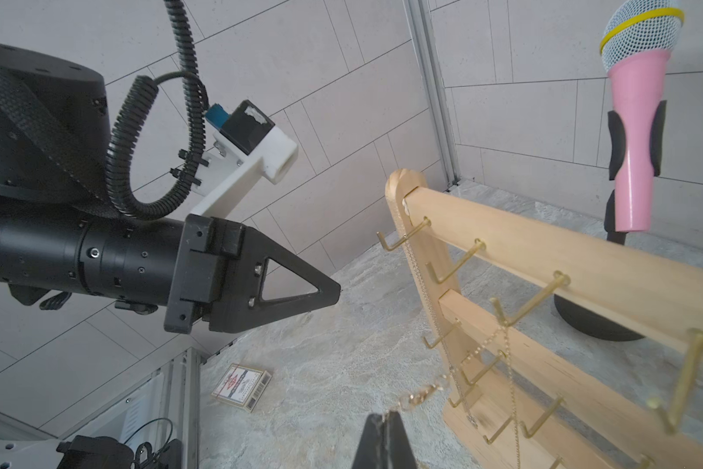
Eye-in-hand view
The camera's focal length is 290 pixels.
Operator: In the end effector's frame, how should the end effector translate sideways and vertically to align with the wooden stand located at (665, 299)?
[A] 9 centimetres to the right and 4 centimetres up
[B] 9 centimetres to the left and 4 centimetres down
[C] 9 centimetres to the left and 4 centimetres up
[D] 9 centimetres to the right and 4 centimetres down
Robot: A
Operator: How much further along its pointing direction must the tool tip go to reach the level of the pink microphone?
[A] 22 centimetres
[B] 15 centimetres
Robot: A
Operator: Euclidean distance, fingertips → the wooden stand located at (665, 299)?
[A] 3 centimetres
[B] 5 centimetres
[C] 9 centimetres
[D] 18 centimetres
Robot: C
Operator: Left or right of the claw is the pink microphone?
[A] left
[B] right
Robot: B
